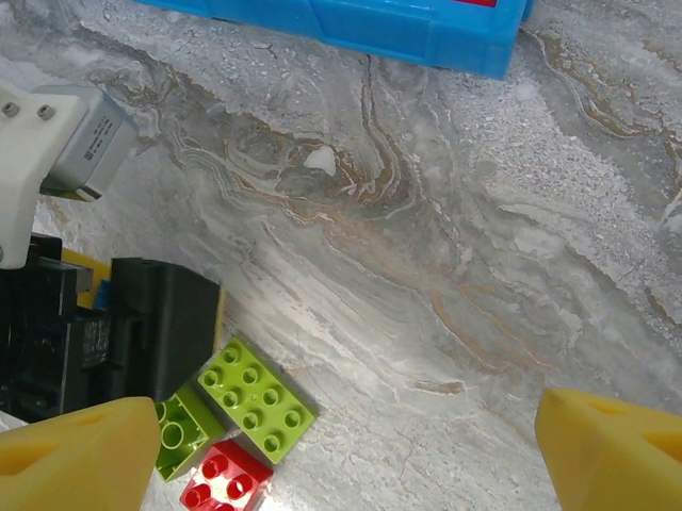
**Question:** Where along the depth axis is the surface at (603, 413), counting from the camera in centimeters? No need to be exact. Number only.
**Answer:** 8

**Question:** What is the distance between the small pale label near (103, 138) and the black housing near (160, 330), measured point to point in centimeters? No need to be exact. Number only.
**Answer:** 8

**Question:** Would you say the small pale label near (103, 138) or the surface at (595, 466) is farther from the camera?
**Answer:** small pale label near (103, 138)

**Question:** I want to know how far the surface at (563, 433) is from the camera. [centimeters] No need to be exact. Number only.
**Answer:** 8

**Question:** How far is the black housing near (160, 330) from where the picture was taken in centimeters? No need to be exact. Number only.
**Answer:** 17

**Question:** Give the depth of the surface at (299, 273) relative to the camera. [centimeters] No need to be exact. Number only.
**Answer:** 24

